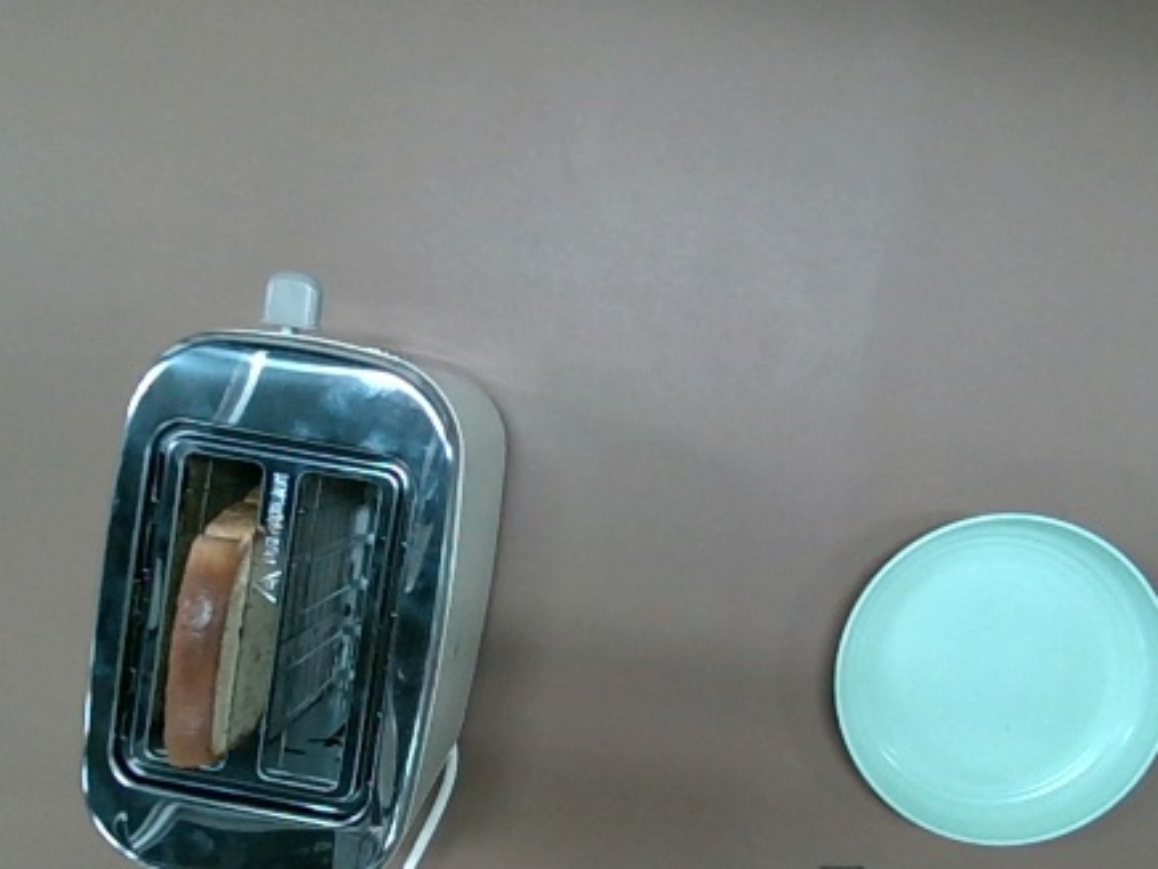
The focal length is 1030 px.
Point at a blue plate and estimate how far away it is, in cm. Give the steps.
Position in the image: (1007, 649)
Opposite edges: (1005, 516), (1005, 843)
Size in the image = 843 - 516 = 327 px
Physical size ~ 19.7 cm
Depth = focal length * physical size / size in the image = 1030 * 19.7 / 327 = 62.1 cm
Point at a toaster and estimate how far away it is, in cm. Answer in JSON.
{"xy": [298, 554], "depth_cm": 46.3}
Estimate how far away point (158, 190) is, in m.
0.621
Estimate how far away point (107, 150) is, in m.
0.620
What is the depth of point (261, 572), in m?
0.449
